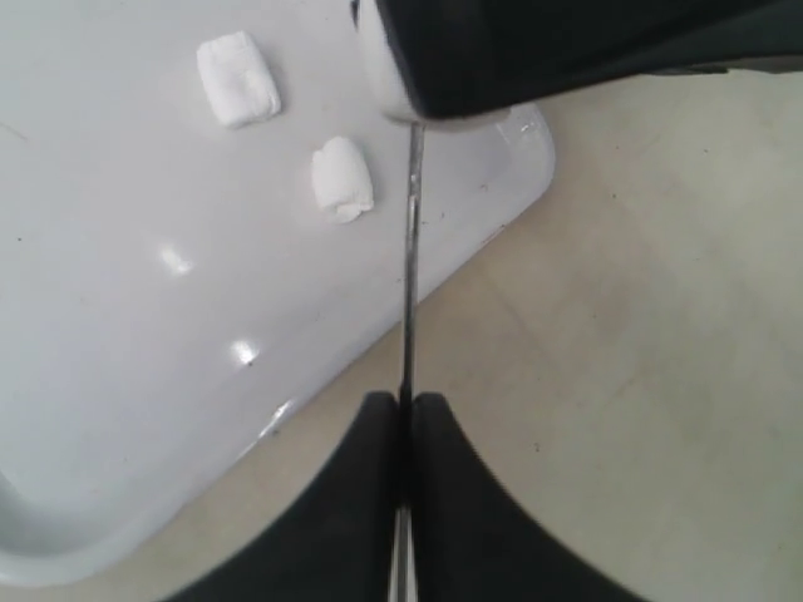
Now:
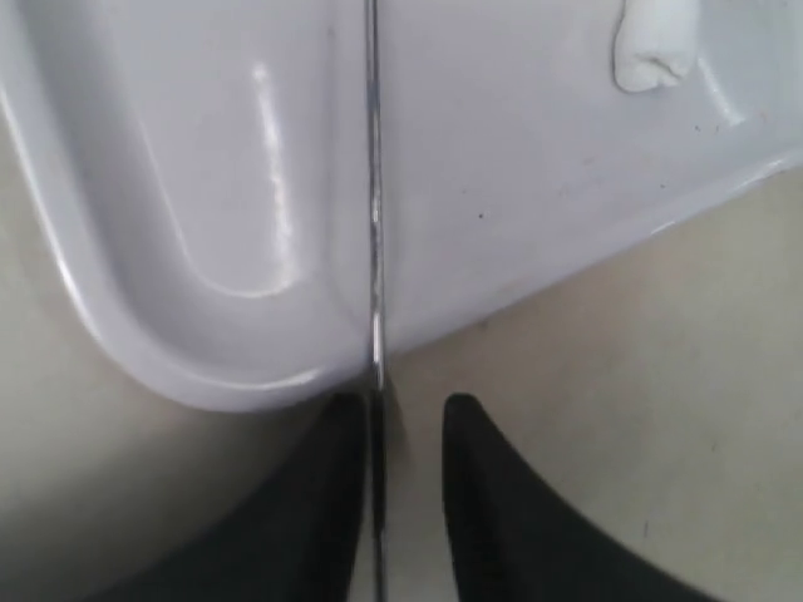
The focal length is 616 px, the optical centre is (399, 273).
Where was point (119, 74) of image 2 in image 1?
out of view
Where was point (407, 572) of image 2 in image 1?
out of view
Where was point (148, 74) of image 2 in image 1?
out of view
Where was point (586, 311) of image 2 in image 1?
[367, 391]
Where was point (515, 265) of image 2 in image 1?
[284, 383]
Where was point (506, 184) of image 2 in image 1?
[259, 329]
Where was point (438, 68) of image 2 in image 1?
[173, 276]
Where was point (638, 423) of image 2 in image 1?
hidden
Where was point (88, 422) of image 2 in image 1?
out of view
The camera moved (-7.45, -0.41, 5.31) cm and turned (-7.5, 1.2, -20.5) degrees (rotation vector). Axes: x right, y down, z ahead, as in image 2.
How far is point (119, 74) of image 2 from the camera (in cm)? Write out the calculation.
In image 1: out of view, so can't triangulate
Estimated depth ≈ 10.0 cm
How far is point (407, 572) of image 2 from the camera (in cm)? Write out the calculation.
In image 1: out of view, so can't triangulate
Estimated depth ≈ 13.4 cm
